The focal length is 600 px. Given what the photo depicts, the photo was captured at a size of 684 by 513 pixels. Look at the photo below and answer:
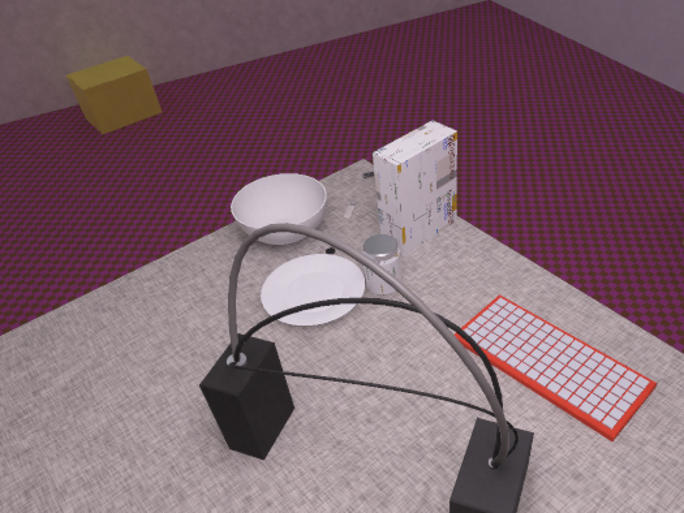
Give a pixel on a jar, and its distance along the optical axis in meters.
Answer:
(384, 257), 1.035 meters

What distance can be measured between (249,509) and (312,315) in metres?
0.357

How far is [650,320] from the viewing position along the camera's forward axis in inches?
81.77

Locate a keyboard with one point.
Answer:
(559, 366)

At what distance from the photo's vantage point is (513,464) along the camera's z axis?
0.710 meters

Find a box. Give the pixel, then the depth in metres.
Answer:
[417,185], 1.100 metres

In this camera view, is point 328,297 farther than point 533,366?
Yes

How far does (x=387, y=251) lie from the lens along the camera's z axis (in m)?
1.037

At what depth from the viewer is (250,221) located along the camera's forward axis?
1.276 metres

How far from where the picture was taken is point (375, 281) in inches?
42.23

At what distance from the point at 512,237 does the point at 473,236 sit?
1416 millimetres

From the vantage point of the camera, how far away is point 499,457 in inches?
26.40

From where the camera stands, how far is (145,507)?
32.93 inches

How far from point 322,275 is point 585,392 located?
1.726 ft

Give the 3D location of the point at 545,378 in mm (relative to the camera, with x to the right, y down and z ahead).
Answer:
(313, 187, 886)

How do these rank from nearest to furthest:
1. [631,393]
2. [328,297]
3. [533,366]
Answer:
[631,393] → [533,366] → [328,297]

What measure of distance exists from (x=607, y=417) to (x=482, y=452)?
226 mm

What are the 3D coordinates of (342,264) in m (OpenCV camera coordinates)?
(0.002, 0.017, 1.156)

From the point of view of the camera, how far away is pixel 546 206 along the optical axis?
8.749ft

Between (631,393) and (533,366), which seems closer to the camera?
(631,393)

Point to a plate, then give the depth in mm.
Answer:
[312, 287], 1130 mm
